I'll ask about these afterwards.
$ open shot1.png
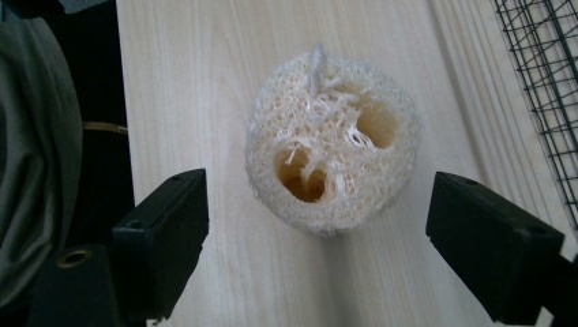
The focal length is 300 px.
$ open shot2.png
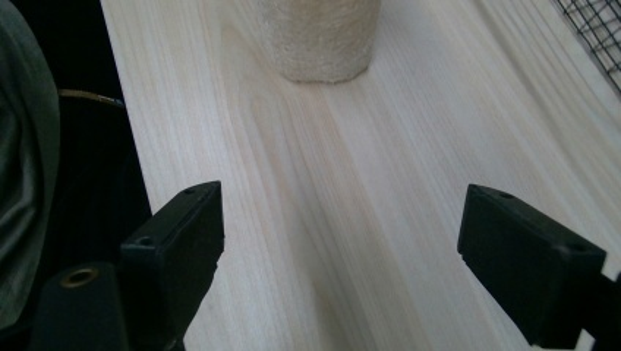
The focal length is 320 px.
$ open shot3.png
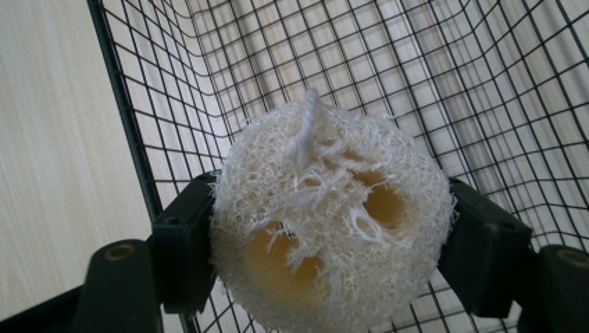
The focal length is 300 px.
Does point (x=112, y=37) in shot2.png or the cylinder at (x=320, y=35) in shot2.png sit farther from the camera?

point (x=112, y=37) in shot2.png

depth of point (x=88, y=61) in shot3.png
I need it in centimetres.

19.8 cm

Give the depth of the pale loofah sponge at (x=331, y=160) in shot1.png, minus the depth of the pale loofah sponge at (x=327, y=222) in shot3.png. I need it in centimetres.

3.6 cm

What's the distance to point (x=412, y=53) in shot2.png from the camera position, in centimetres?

17.5 cm

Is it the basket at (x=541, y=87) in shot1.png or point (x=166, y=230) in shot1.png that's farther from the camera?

the basket at (x=541, y=87) in shot1.png

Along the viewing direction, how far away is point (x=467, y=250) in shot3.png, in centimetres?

7.0 cm

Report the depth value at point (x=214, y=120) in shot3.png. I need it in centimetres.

18.1 cm

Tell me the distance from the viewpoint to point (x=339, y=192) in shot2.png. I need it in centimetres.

16.0 cm

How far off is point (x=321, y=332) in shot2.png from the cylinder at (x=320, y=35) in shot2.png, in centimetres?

13.5 cm

